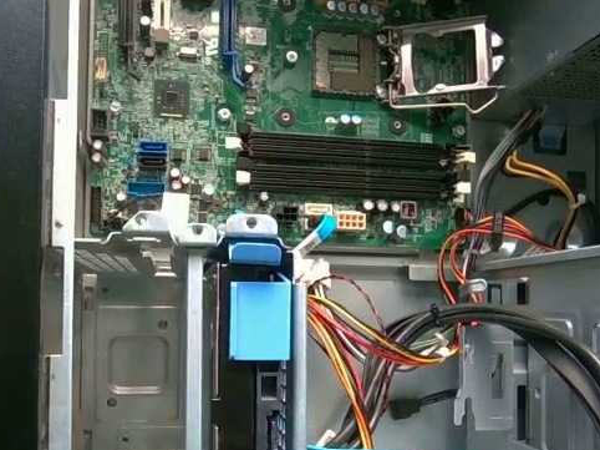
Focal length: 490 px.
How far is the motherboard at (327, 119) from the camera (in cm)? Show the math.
Real span ~ 24.1 cm
Edges: (89, 119), (464, 119)
Span in the image = 464 - 89 = 375 px
Depth = focal length * real span / span in the image = 490 * 24.1 / 375 = 31.5 cm
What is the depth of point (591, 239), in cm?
34.3
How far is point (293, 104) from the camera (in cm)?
31.0
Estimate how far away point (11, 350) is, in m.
0.137
